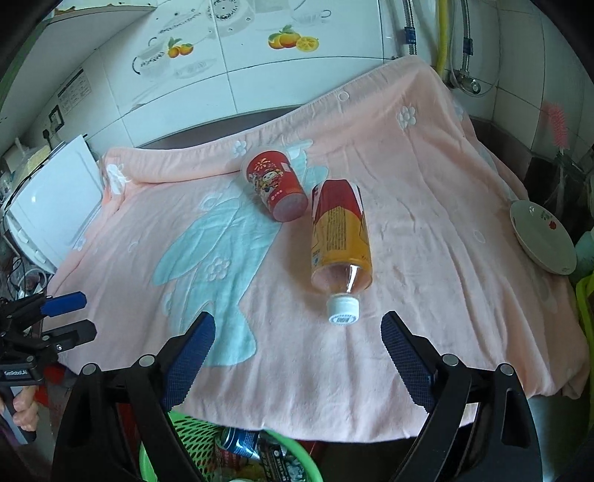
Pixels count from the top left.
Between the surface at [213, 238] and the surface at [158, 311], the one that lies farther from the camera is the surface at [213, 238].
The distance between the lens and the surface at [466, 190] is 0.325 m.
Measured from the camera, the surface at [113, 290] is 0.298 m away.
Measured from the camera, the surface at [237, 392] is 0.184 m away.
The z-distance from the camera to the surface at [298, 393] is 0.184 m.
